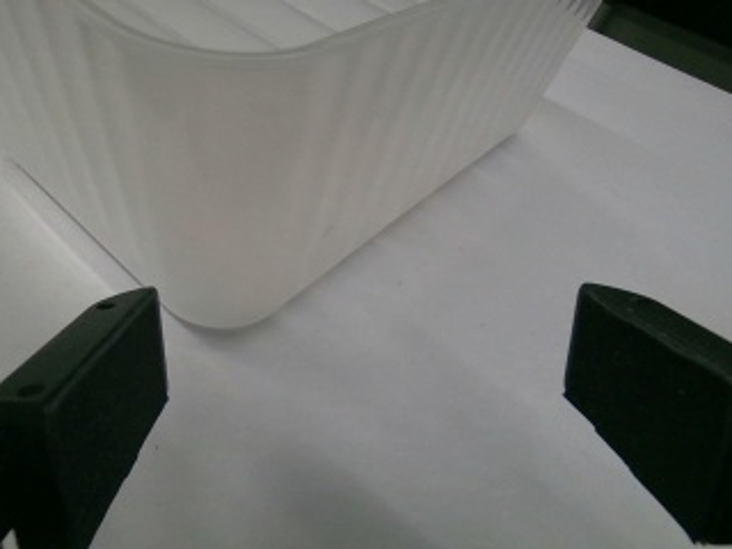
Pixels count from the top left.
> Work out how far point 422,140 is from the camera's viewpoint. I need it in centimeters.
16.7cm or so.
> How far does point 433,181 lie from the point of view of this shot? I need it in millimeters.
I'd estimate 210mm.
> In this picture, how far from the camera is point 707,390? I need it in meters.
Its depth is about 0.071m.
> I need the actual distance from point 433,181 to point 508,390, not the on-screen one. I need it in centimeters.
My estimate is 8.9cm.
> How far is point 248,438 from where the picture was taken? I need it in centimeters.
Approximately 13.8cm.
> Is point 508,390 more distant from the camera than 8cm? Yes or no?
Yes
